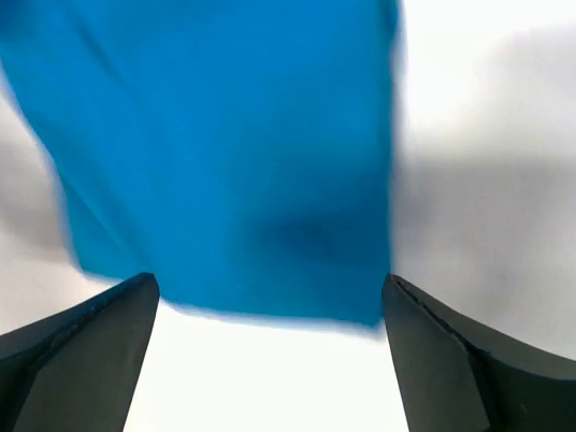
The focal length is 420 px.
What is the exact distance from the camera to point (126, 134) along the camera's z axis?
0.745 ft

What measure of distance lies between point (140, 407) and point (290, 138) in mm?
329

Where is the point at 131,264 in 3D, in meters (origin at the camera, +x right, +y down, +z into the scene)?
(-0.098, 0.031, 0.262)

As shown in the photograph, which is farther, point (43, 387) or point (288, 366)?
point (288, 366)

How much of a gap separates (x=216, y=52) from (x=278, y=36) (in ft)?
0.10

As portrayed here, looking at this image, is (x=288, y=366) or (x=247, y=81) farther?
(x=288, y=366)

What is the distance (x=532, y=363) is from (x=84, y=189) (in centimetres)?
25.0

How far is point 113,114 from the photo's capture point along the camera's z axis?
0.744 feet

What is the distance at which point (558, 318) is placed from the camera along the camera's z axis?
0.19 m

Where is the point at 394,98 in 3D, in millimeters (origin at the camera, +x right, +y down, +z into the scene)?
(45, -49, 179)

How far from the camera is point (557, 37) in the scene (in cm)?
15.0

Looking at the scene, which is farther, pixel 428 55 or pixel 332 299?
pixel 332 299

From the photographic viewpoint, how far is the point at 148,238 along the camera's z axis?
0.809 feet

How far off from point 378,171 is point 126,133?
135 mm

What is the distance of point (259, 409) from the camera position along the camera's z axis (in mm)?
315

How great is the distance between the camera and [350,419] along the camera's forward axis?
0.28 m

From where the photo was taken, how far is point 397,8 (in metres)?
0.16

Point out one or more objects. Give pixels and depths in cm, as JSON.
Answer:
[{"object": "shirt", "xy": [233, 133], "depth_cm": 20.1}]
